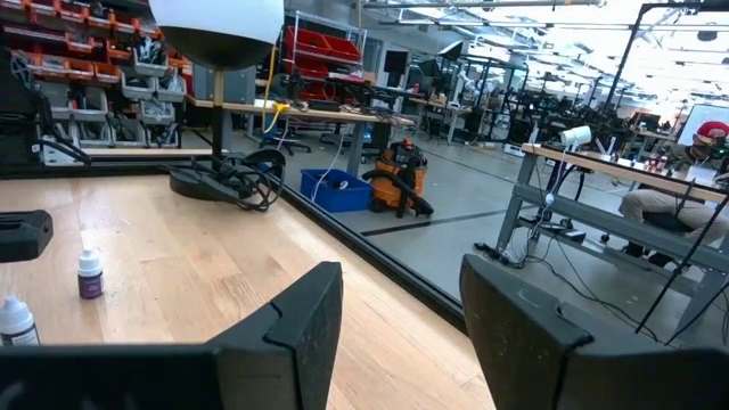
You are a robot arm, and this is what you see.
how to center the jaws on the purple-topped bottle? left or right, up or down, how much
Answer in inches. I'd say 10.2 inches left and 4.6 inches down.
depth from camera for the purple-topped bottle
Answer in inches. Approximately 13.0 inches.
